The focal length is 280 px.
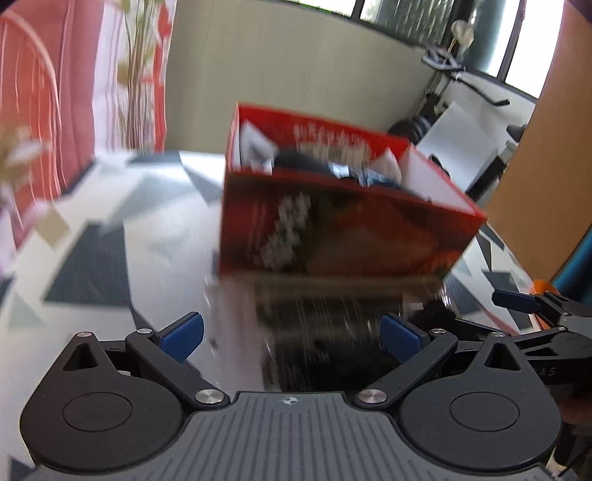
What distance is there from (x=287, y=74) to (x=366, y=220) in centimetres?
146.8

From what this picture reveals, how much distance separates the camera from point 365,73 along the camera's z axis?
140.0cm

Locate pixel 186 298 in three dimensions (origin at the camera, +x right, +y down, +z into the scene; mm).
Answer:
(-103, 47, 257)

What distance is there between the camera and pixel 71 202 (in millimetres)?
312

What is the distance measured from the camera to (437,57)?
40.74 inches

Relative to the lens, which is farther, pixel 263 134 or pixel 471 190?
pixel 471 190

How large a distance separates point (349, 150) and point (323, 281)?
252mm

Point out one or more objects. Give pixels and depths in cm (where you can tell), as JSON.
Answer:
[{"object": "wooden panel", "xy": [536, 166]}, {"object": "table", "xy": [92, 240], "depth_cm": 27.4}, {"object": "red cardboard box", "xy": [344, 229], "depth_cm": 25.9}]

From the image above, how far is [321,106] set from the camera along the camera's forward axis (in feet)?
5.00

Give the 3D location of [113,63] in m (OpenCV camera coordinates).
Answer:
(-0.342, -0.359, 0.358)

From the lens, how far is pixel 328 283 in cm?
29.1

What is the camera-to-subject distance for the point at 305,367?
214mm

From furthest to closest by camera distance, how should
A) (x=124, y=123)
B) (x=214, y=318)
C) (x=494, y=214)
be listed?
(x=494, y=214), (x=124, y=123), (x=214, y=318)

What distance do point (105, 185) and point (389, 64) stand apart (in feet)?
5.63

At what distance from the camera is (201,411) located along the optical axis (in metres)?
0.05

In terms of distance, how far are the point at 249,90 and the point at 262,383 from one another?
5.153 feet

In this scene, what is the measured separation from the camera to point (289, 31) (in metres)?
1.17

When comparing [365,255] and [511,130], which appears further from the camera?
[511,130]
